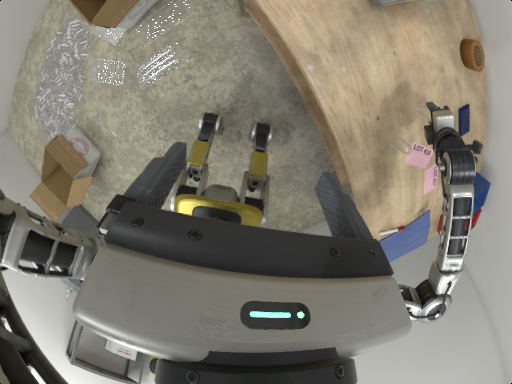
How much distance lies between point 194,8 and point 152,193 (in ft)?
4.545

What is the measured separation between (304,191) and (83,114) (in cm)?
212.9

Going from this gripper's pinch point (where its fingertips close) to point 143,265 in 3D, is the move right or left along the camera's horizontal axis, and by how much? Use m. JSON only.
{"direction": "left", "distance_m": 0.030}

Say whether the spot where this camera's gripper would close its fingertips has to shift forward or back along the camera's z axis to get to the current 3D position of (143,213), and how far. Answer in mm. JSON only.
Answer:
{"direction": "back", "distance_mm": 92}

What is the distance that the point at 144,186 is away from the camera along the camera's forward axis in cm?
8.7

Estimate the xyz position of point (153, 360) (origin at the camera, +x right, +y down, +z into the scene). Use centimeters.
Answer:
(-14.3, 23.5, 16.7)

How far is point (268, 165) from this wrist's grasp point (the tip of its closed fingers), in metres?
1.351

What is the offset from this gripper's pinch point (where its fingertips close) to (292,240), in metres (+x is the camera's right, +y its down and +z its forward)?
(0.014, 0.037, -0.085)

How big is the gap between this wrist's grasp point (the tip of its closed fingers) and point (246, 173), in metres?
0.569

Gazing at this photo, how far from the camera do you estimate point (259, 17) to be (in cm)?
71.1

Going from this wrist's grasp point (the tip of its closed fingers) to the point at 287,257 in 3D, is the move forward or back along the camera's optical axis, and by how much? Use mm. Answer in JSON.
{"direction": "back", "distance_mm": 91}

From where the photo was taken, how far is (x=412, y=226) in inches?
25.89

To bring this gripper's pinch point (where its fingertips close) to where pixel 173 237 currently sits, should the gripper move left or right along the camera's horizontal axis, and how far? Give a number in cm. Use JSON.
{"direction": "left", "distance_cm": 2.5}

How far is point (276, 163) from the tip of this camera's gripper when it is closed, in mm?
1349

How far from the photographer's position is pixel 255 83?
1113 mm

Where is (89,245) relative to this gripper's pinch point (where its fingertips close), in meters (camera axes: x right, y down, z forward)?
(-0.272, 0.108, 0.071)

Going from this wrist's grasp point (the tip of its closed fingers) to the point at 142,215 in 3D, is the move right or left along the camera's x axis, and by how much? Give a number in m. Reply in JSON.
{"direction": "left", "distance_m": 0.039}

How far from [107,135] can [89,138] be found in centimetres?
25.6

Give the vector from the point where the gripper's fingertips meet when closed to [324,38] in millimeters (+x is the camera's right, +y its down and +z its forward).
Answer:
(146, -306, 147)

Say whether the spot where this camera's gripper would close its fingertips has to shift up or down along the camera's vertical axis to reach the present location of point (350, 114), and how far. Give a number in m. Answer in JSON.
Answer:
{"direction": "up", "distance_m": 0.168}
